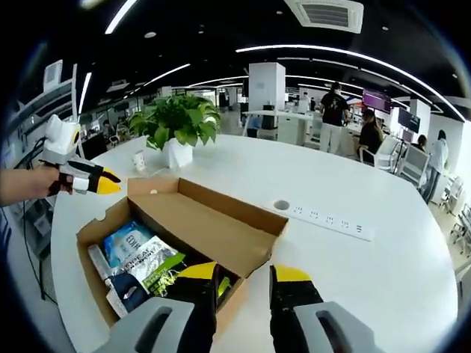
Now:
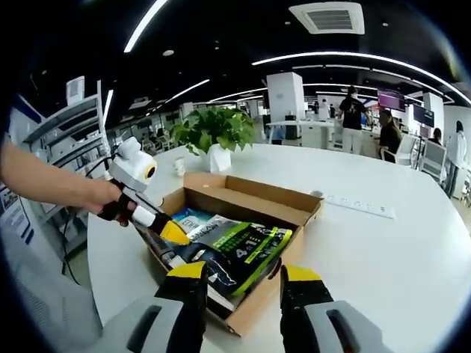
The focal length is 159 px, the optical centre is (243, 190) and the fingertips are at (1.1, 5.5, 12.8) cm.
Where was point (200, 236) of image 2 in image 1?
[135, 265]
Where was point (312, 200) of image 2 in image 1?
[276, 221]
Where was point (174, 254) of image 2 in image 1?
[111, 284]
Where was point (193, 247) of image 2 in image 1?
[125, 280]
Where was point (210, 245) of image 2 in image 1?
[141, 282]
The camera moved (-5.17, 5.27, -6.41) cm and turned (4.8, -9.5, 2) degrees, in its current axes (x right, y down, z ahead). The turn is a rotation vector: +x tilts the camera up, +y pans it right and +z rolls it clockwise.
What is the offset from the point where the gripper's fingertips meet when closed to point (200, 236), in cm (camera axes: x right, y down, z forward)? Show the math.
In image 1: (135, 265)
Lens distortion: too large to triangulate
Estimated depth: about 25.0 cm
Right of the camera: about -7.1 cm
Down from the camera: about 7.6 cm
From the fingertips = (right, down, depth) - fingertips = (-7.1, 7.6, 25.0) - (1.1, 5.5, 12.8) = (-8.2, 2.1, 12.2) cm
Would the fingertips close on that exact spot? no
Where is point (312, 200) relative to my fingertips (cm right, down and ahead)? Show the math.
In image 1: (276, 221)
Lens distortion: small
Without the rotation = (276, 221) rotated by (-4.8, 9.5, -2) degrees = (307, 235)
Shift in y = 235 - 200 = 35 px
Pixels from centre = 235 - 190 = 45 px
Depth = (focal length * move down - pixels from centre * move ahead) / shift = (159 * 5.27 - 45 * (-6.41)) / 35 = (837.93 - (-288.45)) / 35 = 1126.38 / 35 = 32.2 cm
Right of the camera: about 15.0 cm
Down from the camera: about 2.2 cm
From the fingertips = (right, down, depth) - fingertips = (15.0, 2.2, 32.2) - (1.1, 5.5, 12.8) = (13.9, -3.3, 19.4) cm
Would the fingertips close on that exact spot? no
